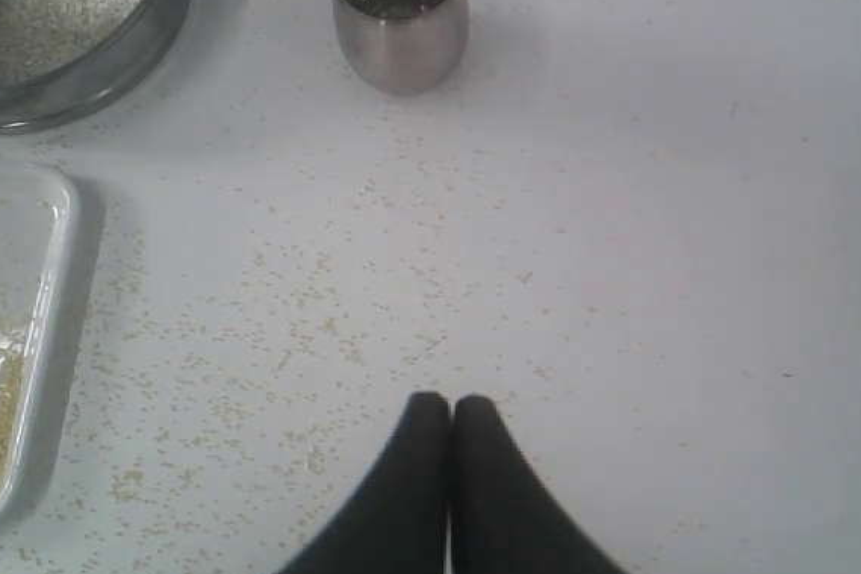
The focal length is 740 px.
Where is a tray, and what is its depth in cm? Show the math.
Pixel: (27, 211)
Edge pixels: (27, 167), (27, 468)
Apparent size = 468 − 167 = 301 px
True size ≈ 17.2 cm
Depth = focal length × true size ÷ apparent size = 740 × 17.2 ÷ 301 = 42.3 cm
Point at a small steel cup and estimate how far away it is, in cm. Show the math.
Pixel: (415, 55)
Edge pixels: (335, 18), (468, 18)
Apparent size = 468 − 335 = 133 px
True size ≈ 7.4 cm
Depth = focal length × true size ÷ apparent size = 740 × 7.4 ÷ 133 = 41.2 cm
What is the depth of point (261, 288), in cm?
41.7
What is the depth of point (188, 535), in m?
0.372
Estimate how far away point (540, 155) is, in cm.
44.4
